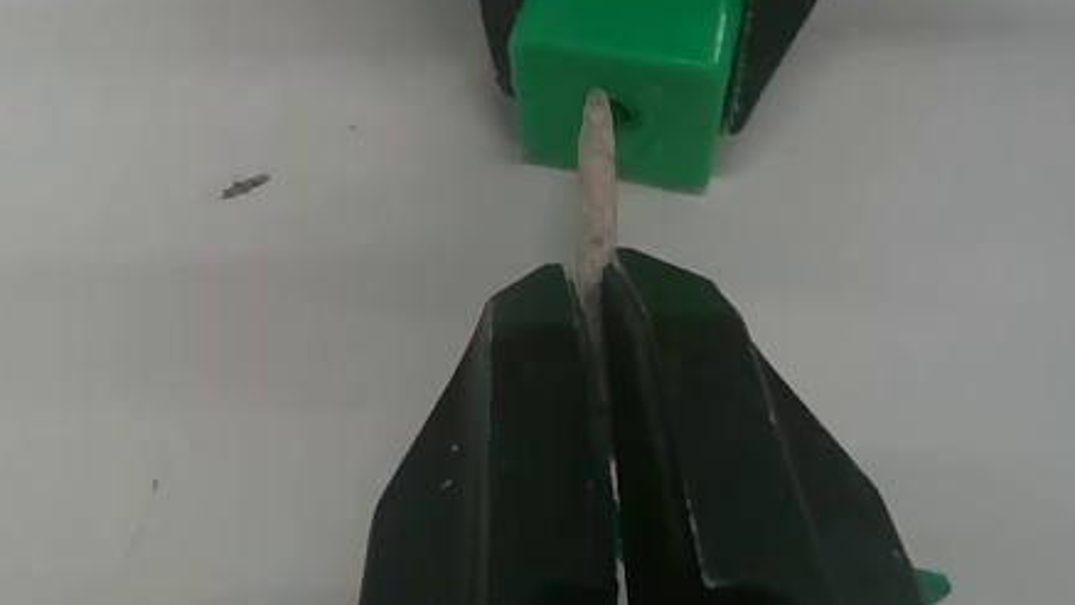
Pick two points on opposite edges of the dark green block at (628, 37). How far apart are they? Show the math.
True size ≈ 2.9 cm
Edges: (517, 15), (737, 59)
Size in the image = √((737 − 517)² + (59 − 15)²) = 224 px
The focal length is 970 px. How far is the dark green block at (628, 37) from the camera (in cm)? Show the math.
Distance from the camera = focal length × true size / size in the image = 970 × 2.9 / 224 = 12.6 cm
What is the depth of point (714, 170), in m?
0.14
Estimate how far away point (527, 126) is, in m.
0.14
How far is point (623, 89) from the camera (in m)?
0.13
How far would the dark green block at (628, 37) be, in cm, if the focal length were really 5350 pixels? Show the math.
Distance from the camera = focal length × true size / size in the image = 5350 × 2.9 / 224 = 69.3 cm
